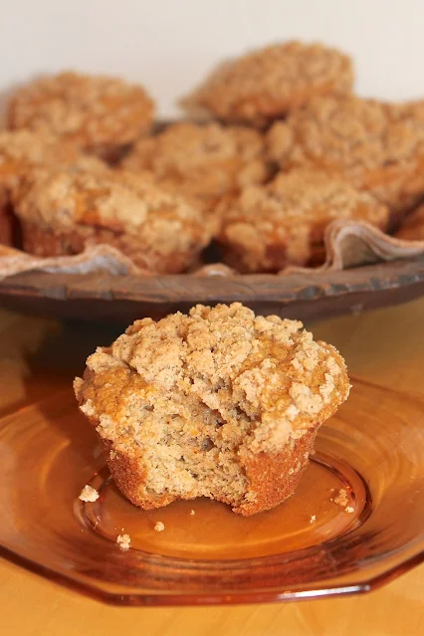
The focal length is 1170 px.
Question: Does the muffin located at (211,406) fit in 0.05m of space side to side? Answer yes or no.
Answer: no

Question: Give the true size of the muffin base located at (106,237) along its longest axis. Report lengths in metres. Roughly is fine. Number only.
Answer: 0.07

